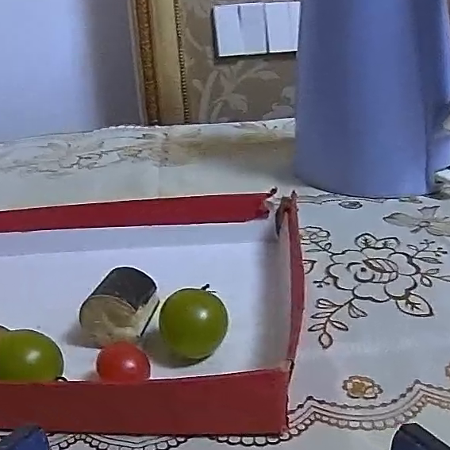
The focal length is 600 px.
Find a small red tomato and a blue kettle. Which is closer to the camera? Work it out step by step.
Small red tomato: pixel (124, 364), depth ≈ 26.0 cm
Blue kettle: pixel (379, 103), depth ≈ 43.6 cm
Depths: 26.0 < 43.6
Answer: small red tomato
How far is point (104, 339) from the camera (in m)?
0.300
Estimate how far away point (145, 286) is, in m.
0.308
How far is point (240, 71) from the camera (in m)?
0.945
